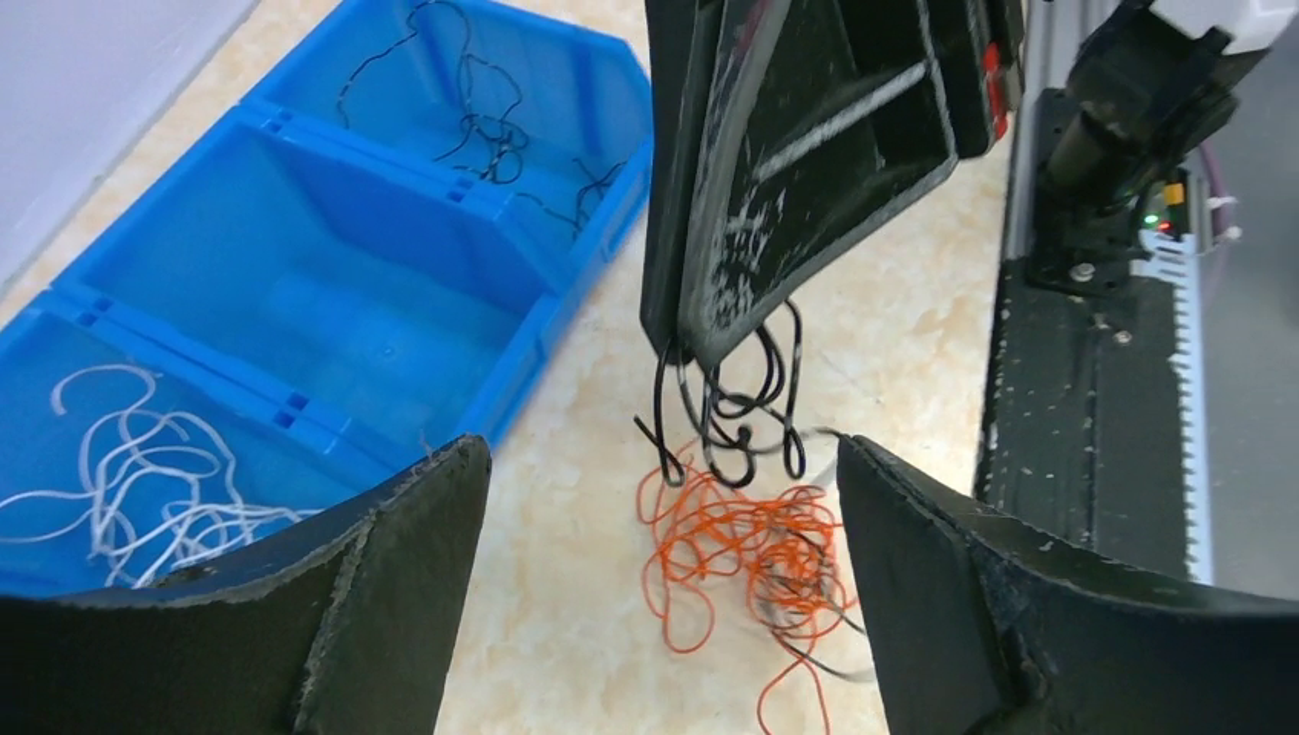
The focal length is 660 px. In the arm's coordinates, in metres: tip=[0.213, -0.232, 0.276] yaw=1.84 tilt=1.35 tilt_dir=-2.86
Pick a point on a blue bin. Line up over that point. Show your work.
Blue bin: pixel (340, 276)
Where the gripper would land: (695, 613)
Offset right in the image ≈ -0.257 m
Offset up in the image ≈ 0.235 m
Image right, in the arm's axes = (cos(yaw), sin(yaw)) = (cos(1.84), sin(1.84)) = (-0.266, 0.964)
Image up, in the arm's axes = (-sin(yaw), cos(yaw)) = (-0.964, -0.266)
Move = offset right * image right + offset up * image up = -0.257 * (-0.266, 0.964) + 0.235 * (-0.964, -0.266) = (-0.158, -0.310) m
Target = tip + move = (0.213, -0.232) + (-0.158, -0.310) = (0.055, -0.542) m
Length of the move = sqrt((-0.158)^2 + (-0.310)^2) = 0.348 m
Lined up before moving (within 0.02 m)? 0.348 >= 0.02, so no
